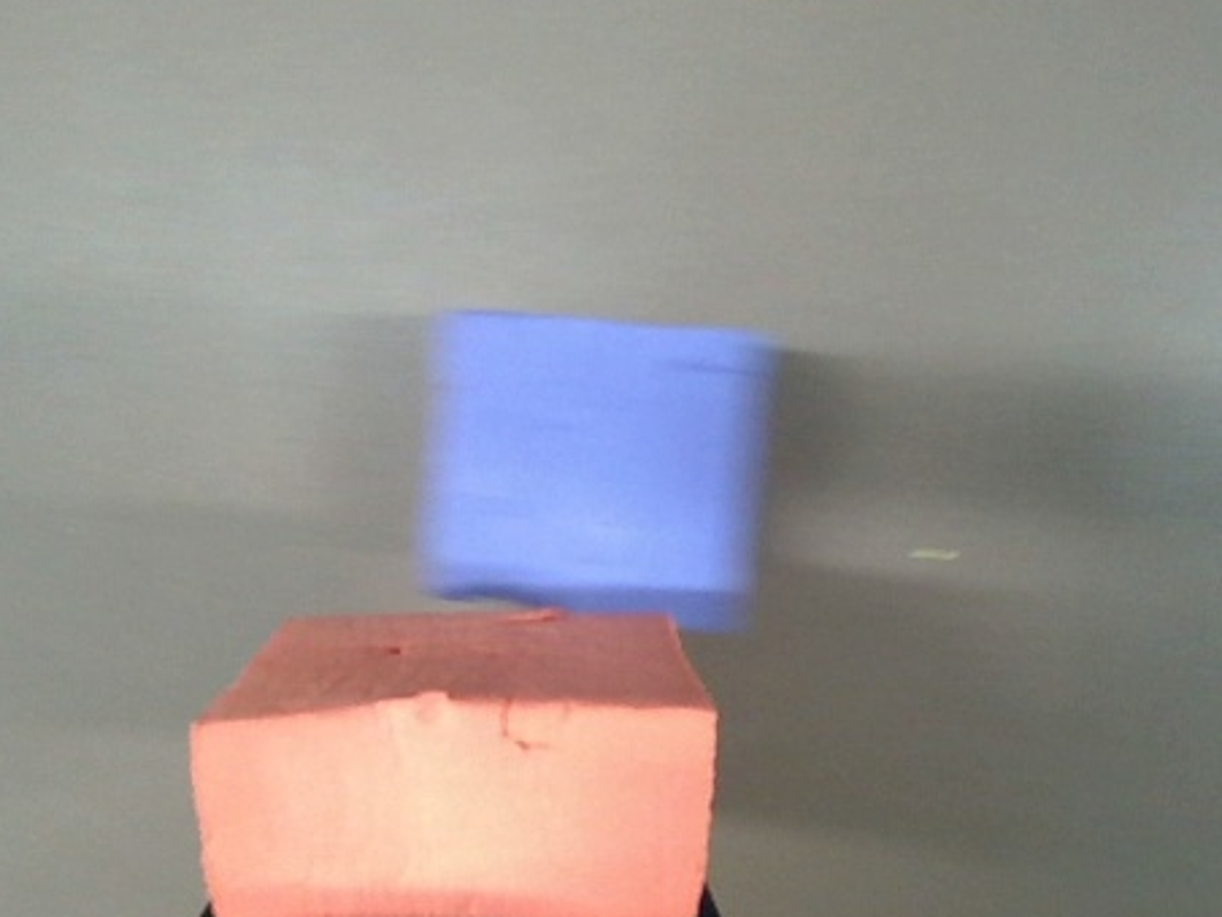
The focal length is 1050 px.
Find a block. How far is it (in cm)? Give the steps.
Position in the image: (455, 807)
Edges: (209, 892), (698, 892)
Apparent size = 698 - 209 = 489 px
Actual size ≈ 5.6 cm
Depth = focal length × actual size / apparent size = 1050 × 5.6 / 489 = 12.0 cm
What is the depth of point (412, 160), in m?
0.257
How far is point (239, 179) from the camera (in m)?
0.264
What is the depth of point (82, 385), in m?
0.279
